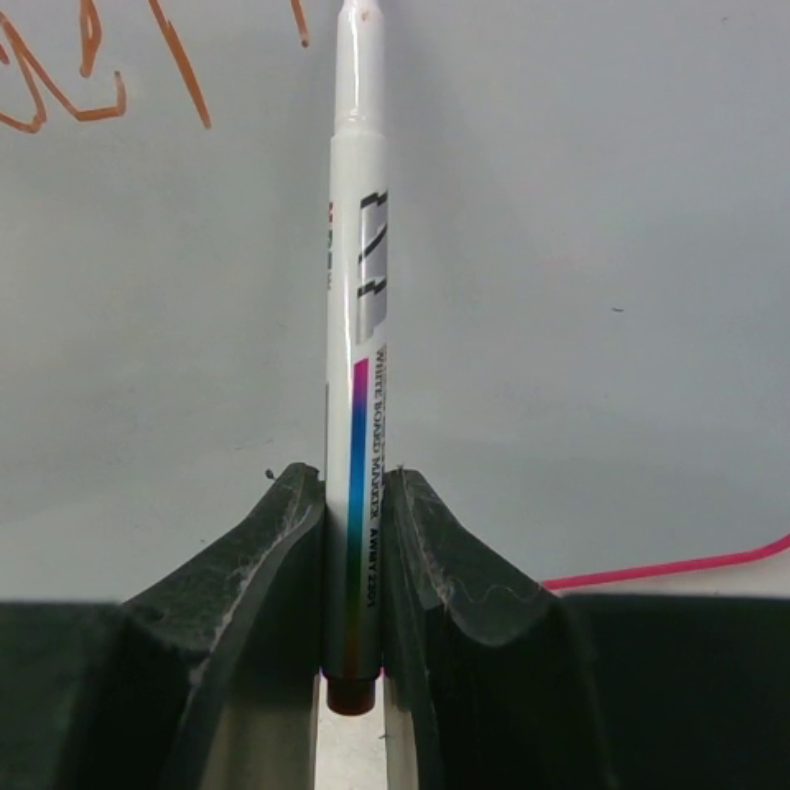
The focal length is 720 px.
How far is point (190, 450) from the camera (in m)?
0.210
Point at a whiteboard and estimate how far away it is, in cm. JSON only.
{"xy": [5, 410], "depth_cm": 19.9}
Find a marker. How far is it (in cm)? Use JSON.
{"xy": [354, 440], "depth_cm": 12.3}
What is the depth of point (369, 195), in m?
0.124
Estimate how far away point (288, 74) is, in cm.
14.1
